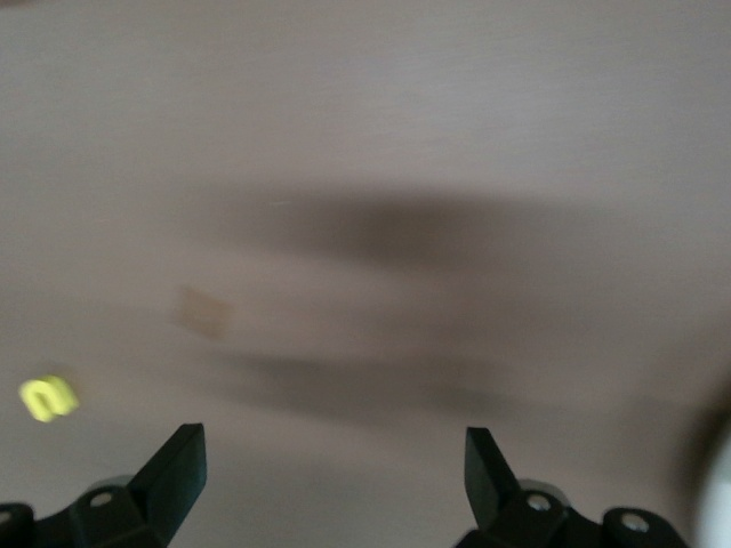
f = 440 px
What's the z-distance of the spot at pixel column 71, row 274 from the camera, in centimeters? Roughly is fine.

24 cm

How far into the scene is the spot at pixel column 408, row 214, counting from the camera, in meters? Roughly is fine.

0.20 m

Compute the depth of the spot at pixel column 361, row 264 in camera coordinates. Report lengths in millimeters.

214 mm

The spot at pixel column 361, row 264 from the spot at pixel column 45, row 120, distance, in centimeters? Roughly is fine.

18 cm

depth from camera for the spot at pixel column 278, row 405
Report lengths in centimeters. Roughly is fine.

24 cm

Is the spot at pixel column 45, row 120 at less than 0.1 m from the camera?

no

